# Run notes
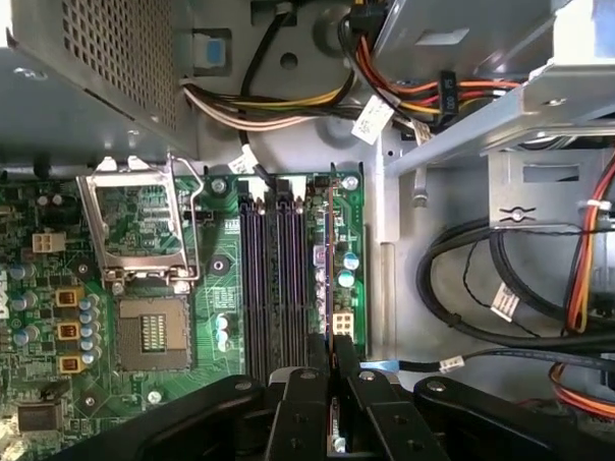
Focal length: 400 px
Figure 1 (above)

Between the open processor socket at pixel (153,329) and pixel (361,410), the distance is 15.6 centimetres.
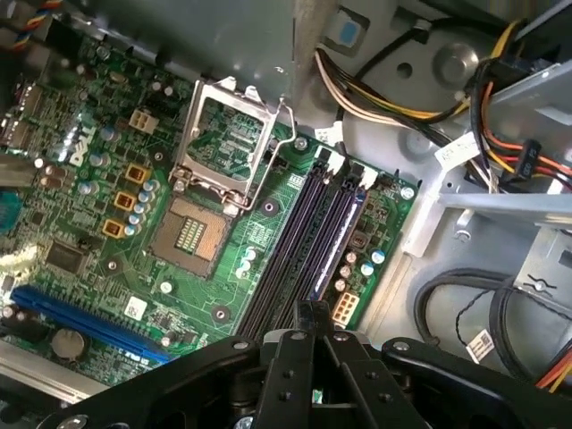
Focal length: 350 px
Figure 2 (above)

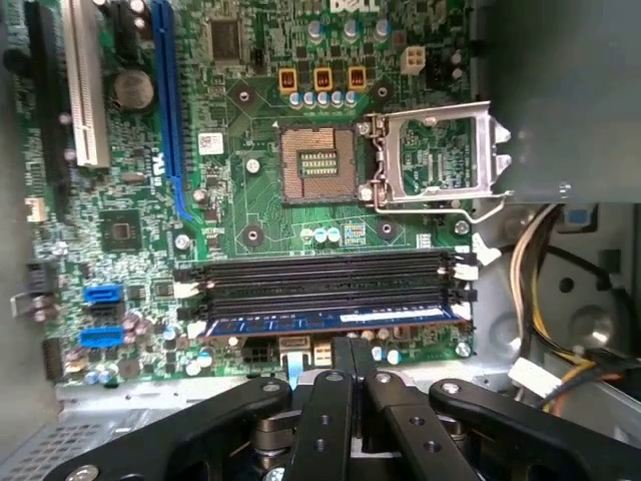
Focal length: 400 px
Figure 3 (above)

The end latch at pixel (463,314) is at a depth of 21.2 centimetres.
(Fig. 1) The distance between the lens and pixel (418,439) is 8.1 centimetres.
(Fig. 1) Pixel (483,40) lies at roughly 16.9 centimetres from the camera.
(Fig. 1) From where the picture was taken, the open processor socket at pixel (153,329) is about 21.9 centimetres away.
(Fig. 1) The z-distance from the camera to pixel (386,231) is 22.9 centimetres.
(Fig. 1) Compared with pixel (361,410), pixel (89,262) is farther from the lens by 11.9 centimetres.
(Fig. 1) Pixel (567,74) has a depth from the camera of 8.3 centimetres.
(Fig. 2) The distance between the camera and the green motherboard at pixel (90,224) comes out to 21.9 centimetres.
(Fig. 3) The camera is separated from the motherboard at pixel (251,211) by 21.8 centimetres.
